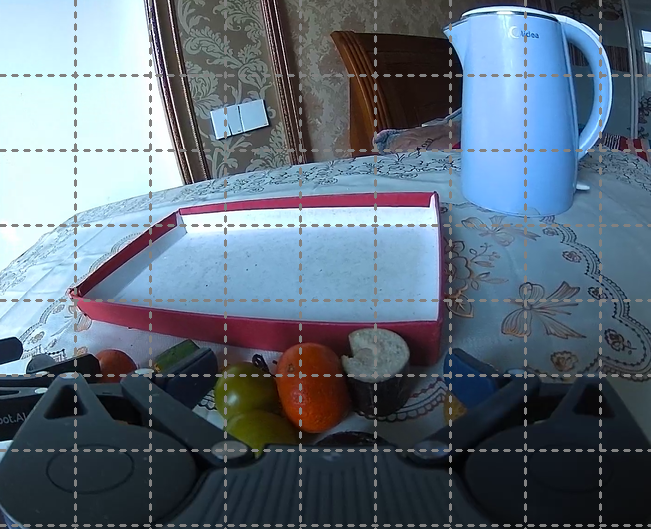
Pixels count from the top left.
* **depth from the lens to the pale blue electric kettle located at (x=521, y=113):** 0.290 m
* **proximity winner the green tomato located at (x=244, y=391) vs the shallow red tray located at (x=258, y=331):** the green tomato
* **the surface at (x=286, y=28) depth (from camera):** 0.962 m
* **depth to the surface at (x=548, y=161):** 0.301 m
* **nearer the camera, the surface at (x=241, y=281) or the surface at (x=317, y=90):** the surface at (x=241, y=281)
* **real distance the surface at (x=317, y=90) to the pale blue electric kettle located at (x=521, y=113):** 0.979 m
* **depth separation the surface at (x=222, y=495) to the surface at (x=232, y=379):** 0.125 m
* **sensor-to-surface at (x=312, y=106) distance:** 1.133 m
